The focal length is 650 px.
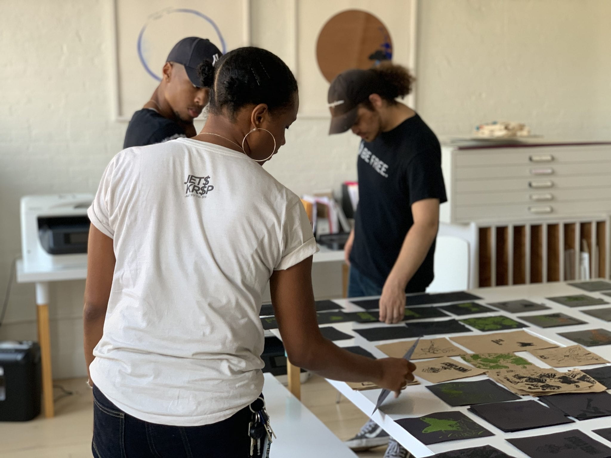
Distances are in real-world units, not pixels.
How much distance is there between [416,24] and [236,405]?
3.46 m

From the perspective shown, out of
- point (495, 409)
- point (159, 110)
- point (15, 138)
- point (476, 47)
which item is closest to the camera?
point (495, 409)

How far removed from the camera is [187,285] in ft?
3.27

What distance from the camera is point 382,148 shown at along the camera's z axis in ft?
7.76

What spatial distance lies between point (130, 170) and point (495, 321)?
1.34 metres

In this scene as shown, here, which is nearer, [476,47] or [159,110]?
[159,110]

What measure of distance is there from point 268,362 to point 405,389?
0.80 meters

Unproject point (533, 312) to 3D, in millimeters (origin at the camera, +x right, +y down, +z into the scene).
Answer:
(736, 268, 2088)

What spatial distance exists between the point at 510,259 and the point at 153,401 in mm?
2926

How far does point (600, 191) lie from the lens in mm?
3703

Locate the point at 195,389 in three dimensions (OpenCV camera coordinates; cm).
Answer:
(-17, 25, 100)

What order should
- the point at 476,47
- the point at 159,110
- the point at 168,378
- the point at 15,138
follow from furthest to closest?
1. the point at 476,47
2. the point at 15,138
3. the point at 159,110
4. the point at 168,378

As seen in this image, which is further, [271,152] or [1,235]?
[1,235]

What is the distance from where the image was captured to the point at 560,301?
2.22m

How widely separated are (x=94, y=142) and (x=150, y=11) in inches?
31.2

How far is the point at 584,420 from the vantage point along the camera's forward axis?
130 centimetres

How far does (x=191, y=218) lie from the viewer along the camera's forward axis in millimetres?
1001

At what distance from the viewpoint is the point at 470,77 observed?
4.23 meters

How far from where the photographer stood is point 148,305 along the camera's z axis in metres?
1.01

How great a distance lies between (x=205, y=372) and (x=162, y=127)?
1.01m

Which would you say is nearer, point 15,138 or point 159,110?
point 159,110

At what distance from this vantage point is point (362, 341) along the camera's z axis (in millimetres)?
1809

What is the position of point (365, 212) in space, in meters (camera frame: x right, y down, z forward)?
(0.23, -0.06, 2.51)
